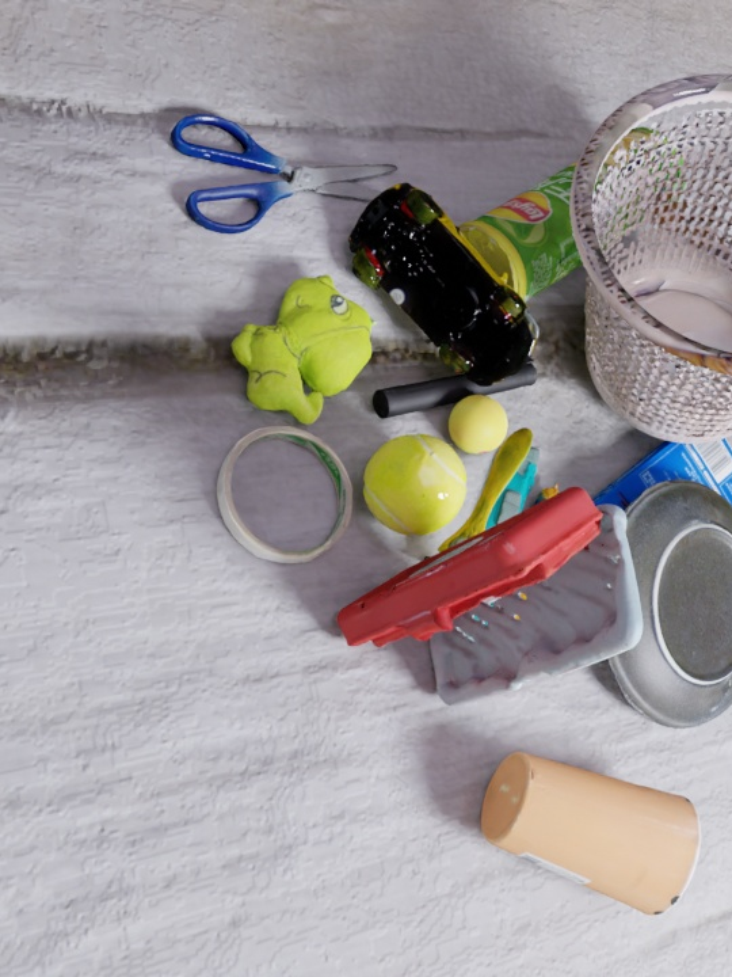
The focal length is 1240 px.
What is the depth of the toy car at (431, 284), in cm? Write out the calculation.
Opposite edges: (367, 204), (516, 372)
True size parallel to the image plane: about 15.1 cm
Size in the image = sqrt((516 - 367)^2 + (372 - 204)^2) = 225 px
Distance from the camera = focal length * true size / size in the image = 1240 * 15.1 / 225 = 83.2 cm
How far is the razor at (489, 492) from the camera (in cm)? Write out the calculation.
Opposite edges: (526, 428), (459, 542)
True size parallel to the image plane: about 8.9 cm
Size in the image = sqrt((526 - 459)^2 + (542 - 428)^2) = 132 px
Distance from the camera = focal length * true size / size in the image = 1240 * 8.9 / 132 = 83.6 cm
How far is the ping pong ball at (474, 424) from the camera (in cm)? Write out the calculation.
Opposite edges: (447, 424), (508, 425)
True size parallel to the image plane: about 4.2 cm
Size in the image = sqrt((508 - 447)^2 + (425 - 424)^2) = 61 px
Distance from the camera = focal length * true size / size in the image = 1240 * 4.2 / 61 = 85.4 cm
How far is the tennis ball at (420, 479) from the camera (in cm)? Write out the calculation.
Opposite edges: (363, 485), (466, 485)
True size parallel to the image plane: about 6.6 cm
Size in the image = 466 - 363 = 103 px
Distance from the camera = focal length * true size / size in the image = 1240 * 6.6 / 103 = 79.5 cm
